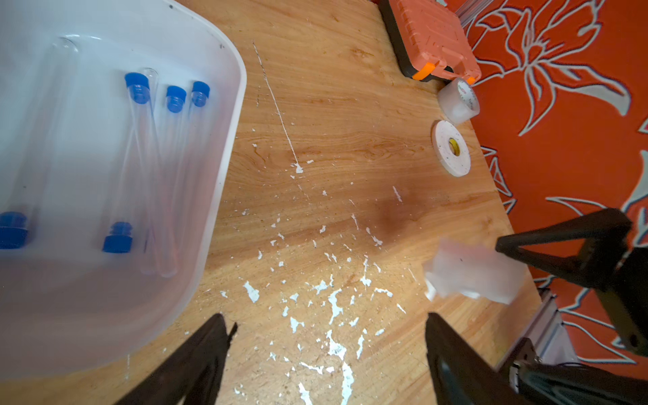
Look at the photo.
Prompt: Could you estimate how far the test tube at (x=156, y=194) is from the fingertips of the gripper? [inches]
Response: 7.3 in

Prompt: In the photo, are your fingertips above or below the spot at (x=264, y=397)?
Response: above

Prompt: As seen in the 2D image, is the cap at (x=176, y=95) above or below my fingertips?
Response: above

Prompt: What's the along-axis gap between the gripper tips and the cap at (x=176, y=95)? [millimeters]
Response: 183 mm

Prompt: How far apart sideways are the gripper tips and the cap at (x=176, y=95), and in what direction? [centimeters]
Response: left 15.1 cm

